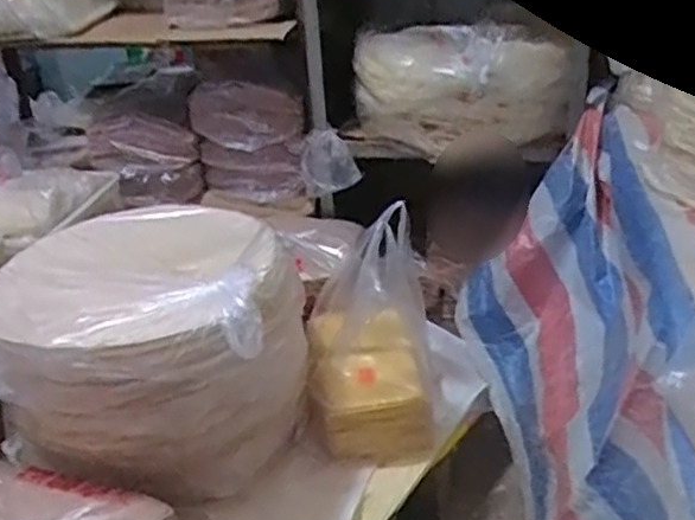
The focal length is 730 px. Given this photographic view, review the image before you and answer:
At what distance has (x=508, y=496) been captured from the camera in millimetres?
1707

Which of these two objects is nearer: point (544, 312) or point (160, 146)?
point (544, 312)

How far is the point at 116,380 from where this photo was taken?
3.853 feet

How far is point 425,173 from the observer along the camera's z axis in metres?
1.927

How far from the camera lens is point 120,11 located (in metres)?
2.072

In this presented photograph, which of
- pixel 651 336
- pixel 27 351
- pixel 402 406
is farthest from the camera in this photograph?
pixel 402 406

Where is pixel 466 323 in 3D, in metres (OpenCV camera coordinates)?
(0.297, 0.160, 1.830)

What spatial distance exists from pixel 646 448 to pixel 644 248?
12.14 inches

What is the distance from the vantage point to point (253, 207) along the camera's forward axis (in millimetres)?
2089

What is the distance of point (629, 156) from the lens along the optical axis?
145.1 cm

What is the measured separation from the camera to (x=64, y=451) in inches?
52.07

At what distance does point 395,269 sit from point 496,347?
0.456m

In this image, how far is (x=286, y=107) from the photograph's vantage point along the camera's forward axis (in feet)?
6.521

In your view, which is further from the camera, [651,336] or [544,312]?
[544,312]

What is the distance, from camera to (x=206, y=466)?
129.5 cm

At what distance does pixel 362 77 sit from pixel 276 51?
25.2 centimetres

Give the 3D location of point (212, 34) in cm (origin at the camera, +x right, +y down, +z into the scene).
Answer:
(-34.8, -58.2, 188.5)

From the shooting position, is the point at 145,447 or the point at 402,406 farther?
the point at 402,406

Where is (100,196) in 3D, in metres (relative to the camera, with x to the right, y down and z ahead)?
(-0.654, -0.169, 1.921)

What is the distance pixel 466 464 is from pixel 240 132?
109.1 centimetres

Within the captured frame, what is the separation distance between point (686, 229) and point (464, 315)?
718 mm

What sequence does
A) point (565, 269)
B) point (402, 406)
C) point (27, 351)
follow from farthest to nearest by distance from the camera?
1. point (565, 269)
2. point (402, 406)
3. point (27, 351)

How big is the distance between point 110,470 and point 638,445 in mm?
902
